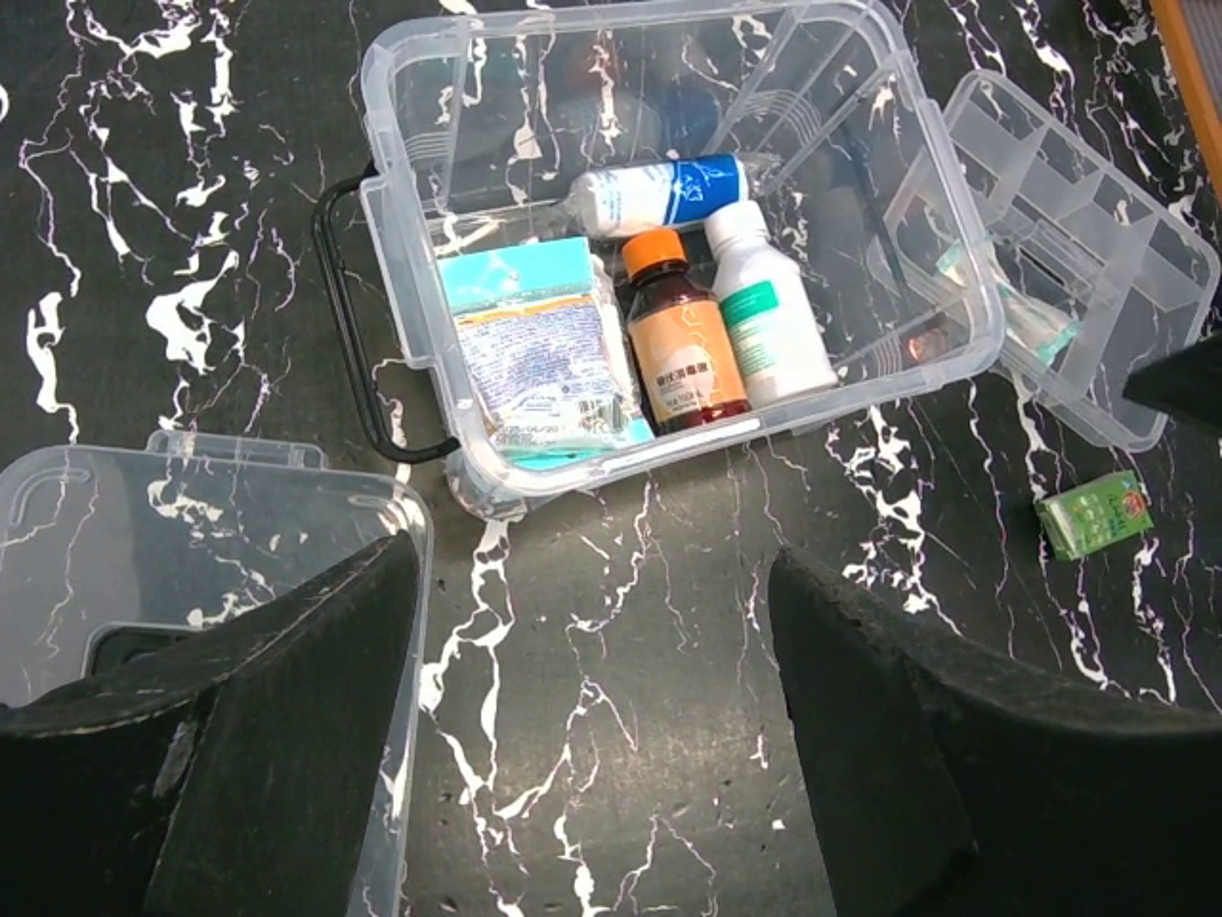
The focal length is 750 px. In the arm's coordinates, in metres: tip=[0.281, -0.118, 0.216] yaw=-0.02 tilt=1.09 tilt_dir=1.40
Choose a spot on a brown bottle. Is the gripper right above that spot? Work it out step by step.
Brown bottle: at (680, 342)
Where the gripper would land: (475, 591)
Gap right in the image ≈ 0.083 m
Gap up in the image ≈ 0.110 m
Image right, in the arm's axes = (cos(yaw), sin(yaw)) = (cos(-0.02), sin(-0.02)) = (1.000, -0.020)
Image up, in the arm's axes = (-sin(yaw), cos(yaw)) = (0.020, 1.000)
Move = gap right · image right + gap up · image up = 0.083 · (1.000, -0.020) + 0.110 · (0.020, 1.000) = (0.085, 0.108) m
Goal = tip + move = (0.281, -0.118) + (0.085, 0.108) = (0.366, -0.010) m
Length of the move = √(0.085² + 0.108²) = 0.137 m
Lined up (within 0.02 m)? 0.137 ≥ 0.02, so no
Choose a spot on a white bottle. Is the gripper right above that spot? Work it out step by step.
White bottle: at (757, 287)
Where the gripper would land: (475, 591)
Gap right in the image ≈ 0.121 m
Gap up in the image ≈ 0.140 m
Image right, in the arm's axes = (cos(yaw), sin(yaw)) = (cos(-0.02), sin(-0.02)) = (1.000, -0.020)
Image up, in the arm's axes = (-sin(yaw), cos(yaw)) = (0.020, 1.000)
Move = gap right · image right + gap up · image up = 0.121 · (1.000, -0.020) + 0.140 · (0.020, 1.000) = (0.124, 0.138) m
Goal = tip + move = (0.281, -0.118) + (0.124, 0.138) = (0.405, 0.020) m
Length of the move = √(0.124² + 0.138²) = 0.186 m
Lined up (within 0.02 m)? 0.186 ≥ 0.02, so no
